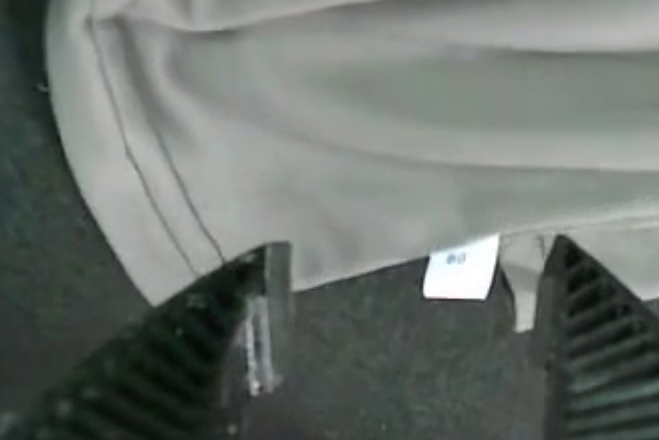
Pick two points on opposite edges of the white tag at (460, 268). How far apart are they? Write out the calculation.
Physical size ≈ 1.5 cm
Edges: (428, 268), (494, 268)
Apparent size = 494 − 428 = 66 px
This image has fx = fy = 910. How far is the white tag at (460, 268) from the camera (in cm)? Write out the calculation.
Distance = focal length × physical size ÷ apparent size = 910 × 1.5 ÷ 66 = 20.7 cm
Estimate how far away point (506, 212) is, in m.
0.18
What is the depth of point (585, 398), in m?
0.10
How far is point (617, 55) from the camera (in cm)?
17.0
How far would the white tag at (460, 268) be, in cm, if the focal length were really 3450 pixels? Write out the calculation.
Distance = focal length × physical size ÷ apparent size = 3450 × 1.5 ÷ 66 = 78.4 cm
